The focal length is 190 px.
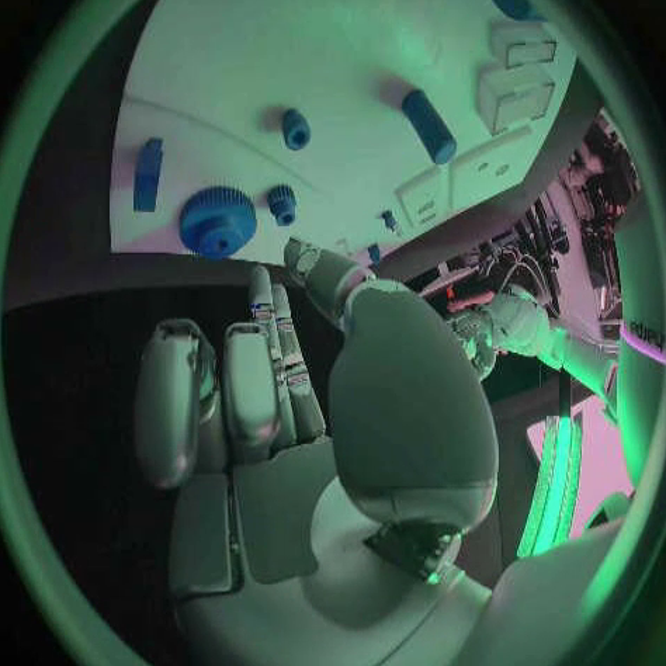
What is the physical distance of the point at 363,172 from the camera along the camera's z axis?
0.140 m

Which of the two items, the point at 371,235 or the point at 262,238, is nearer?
the point at 262,238

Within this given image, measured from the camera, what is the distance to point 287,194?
130 mm

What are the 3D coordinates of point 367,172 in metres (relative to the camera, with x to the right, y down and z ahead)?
(0.030, -0.112, 0.141)

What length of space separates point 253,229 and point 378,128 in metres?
0.113

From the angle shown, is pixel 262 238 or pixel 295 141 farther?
pixel 262 238

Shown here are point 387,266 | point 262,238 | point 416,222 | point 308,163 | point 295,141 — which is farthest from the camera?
point 387,266

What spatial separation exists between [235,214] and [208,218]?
0.065 feet

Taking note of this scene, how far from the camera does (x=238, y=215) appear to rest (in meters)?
0.119

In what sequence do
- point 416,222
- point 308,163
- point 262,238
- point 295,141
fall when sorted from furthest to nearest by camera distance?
point 416,222 → point 262,238 → point 308,163 → point 295,141

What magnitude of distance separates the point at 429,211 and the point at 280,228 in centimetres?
20.0

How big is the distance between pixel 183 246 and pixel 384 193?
0.203 metres

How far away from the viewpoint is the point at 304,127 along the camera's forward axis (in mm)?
68

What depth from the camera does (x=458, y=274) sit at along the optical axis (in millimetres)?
1367

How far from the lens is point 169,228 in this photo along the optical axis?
0.106 metres

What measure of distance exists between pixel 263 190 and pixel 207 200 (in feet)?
0.142

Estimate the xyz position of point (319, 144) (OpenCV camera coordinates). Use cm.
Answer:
(-0.8, -10.0, 10.1)

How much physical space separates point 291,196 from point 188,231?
8.2 centimetres

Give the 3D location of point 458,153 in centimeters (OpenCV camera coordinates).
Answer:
(12.9, -14.6, 13.5)

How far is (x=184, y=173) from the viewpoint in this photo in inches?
3.09

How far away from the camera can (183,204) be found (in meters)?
0.097

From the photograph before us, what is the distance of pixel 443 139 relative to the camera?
0.069m

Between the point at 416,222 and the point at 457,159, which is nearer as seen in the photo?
the point at 457,159
